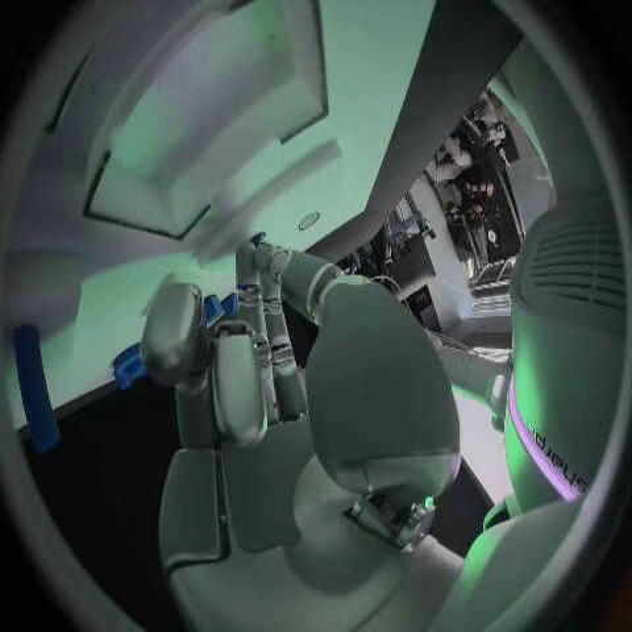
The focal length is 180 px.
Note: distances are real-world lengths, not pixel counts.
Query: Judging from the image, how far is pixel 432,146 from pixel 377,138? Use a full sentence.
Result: In the real scene, pixel 432,146 and pixel 377,138 are separated by 125 mm, point to point.
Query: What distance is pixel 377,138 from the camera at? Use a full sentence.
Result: In camera coordinates, pixel 377,138 has a depth of 100 mm.
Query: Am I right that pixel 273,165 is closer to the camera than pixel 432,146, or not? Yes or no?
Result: Yes.
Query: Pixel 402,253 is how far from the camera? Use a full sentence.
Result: The range from the camera to pixel 402,253 is 1399 mm.
